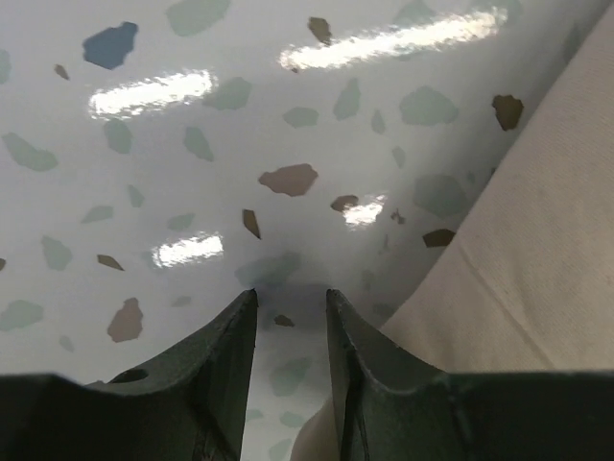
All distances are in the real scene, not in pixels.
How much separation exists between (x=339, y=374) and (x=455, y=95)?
102mm

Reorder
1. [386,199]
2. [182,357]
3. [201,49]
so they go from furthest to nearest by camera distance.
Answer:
[386,199]
[201,49]
[182,357]

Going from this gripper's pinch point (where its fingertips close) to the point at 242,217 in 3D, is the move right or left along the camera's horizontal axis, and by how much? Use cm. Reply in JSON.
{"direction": "left", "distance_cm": 1.8}

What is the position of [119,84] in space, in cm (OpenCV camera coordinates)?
(-6.5, -4.9, 12.3)

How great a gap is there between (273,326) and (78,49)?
0.395ft

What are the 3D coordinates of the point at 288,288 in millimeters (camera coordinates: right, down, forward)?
(-10, 22, 151)

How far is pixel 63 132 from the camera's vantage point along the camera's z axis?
0.417 feet

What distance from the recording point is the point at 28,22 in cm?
11.6

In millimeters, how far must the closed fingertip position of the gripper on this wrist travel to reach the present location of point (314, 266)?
14

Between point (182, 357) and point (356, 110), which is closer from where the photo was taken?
point (182, 357)

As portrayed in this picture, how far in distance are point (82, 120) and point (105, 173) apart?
0.019m

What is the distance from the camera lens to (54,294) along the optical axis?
146 millimetres

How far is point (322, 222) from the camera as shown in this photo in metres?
0.143

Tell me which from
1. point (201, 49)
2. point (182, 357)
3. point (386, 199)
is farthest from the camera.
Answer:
point (386, 199)

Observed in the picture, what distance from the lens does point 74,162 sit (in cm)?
13.0

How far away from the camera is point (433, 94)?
131 millimetres

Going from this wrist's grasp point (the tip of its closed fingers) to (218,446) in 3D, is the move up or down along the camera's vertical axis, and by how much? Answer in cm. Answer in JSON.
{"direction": "down", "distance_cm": 2.1}

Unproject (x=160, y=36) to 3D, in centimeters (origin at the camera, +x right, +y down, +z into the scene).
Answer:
(-4.9, -6.4, 11.9)

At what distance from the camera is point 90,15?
116mm

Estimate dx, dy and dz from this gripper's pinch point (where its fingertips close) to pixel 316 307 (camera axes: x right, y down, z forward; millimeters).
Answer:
(9, 6, 7)

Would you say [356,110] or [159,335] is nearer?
[356,110]

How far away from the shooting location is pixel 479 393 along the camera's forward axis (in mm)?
33

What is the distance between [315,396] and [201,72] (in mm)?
141

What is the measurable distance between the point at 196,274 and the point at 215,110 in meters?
0.062

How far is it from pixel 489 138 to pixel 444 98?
2.3 centimetres

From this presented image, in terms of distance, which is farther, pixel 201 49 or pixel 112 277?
pixel 112 277

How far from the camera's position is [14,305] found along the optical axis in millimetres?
146
